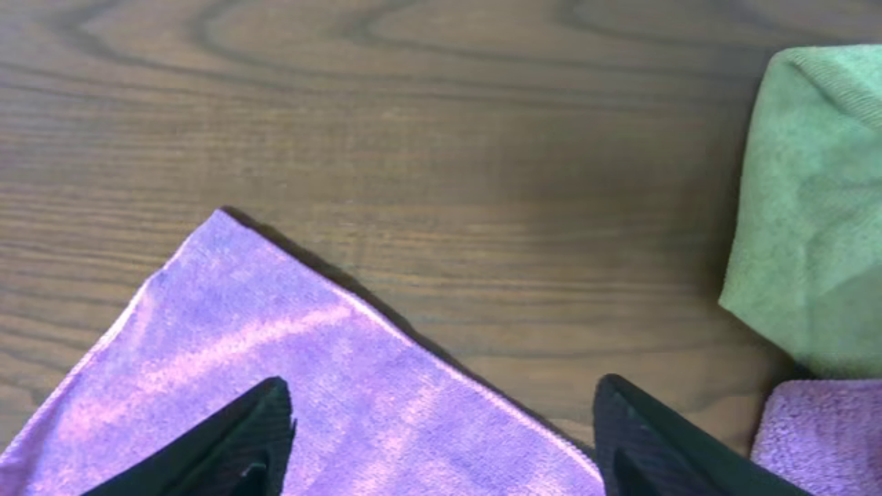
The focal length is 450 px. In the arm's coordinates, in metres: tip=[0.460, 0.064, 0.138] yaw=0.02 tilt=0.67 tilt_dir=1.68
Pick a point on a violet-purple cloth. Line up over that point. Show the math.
Violet-purple cloth: pixel (234, 318)
Going straight down, the gripper lands at: (457, 378)
Offset right in the picture ≈ -0.121 m
Offset up in the picture ≈ 0.030 m
Picture right, in the arm's axes = (cos(yaw), sin(yaw)) = (cos(0.02), sin(0.02)) = (1.000, 0.020)
Picture up, in the arm's axes = (-sin(yaw), cos(yaw)) = (-0.020, 1.000)
Move = offset right × picture right + offset up × picture up = -0.121 × (1.000, 0.020) + 0.030 × (-0.020, 1.000) = (-0.122, 0.028) m
Goal = tip + move = (0.460, 0.064) + (-0.122, 0.028) = (0.338, 0.092) m
Distance to move = √((-0.122)² + 0.028²) = 0.125 m
Lined up to begin with (within 0.02 m)? 0.125 ≥ 0.02, so no
